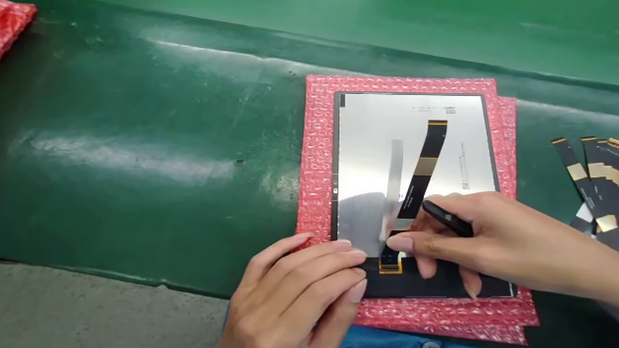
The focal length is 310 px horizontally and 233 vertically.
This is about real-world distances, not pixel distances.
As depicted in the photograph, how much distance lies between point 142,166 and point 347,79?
0.737 ft

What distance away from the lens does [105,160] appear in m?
0.311

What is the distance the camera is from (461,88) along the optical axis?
0.932ft

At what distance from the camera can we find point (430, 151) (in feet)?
0.695

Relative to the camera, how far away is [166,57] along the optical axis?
1.076 feet

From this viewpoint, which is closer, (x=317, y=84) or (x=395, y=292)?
(x=395, y=292)

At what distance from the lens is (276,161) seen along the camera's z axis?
296 mm

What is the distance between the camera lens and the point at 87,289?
3.500 ft

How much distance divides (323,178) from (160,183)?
0.149 metres

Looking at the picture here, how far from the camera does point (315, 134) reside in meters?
0.286

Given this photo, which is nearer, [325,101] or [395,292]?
[395,292]

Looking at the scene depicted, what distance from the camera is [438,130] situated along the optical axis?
20.6cm

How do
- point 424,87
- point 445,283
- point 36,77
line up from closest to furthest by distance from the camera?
point 445,283 < point 424,87 < point 36,77

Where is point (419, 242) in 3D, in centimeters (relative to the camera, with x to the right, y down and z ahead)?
(8.2, 6.6, 22.8)

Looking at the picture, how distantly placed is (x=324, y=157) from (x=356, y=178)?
3.9cm

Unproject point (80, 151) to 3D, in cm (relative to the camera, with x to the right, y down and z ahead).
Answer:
(-21.4, -3.0, 31.5)

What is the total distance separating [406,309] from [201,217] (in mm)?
197

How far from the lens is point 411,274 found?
257 mm

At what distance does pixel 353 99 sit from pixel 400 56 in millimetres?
99

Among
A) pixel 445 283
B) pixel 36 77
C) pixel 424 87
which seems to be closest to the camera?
pixel 445 283

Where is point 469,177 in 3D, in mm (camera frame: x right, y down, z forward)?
(145, 5, 266)

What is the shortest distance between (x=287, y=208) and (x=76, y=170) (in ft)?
0.662

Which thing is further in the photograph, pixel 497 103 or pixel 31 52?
pixel 31 52
